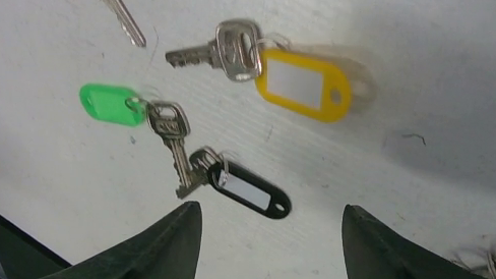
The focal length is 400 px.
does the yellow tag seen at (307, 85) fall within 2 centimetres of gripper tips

No

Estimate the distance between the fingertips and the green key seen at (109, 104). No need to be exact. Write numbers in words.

Thirteen centimetres

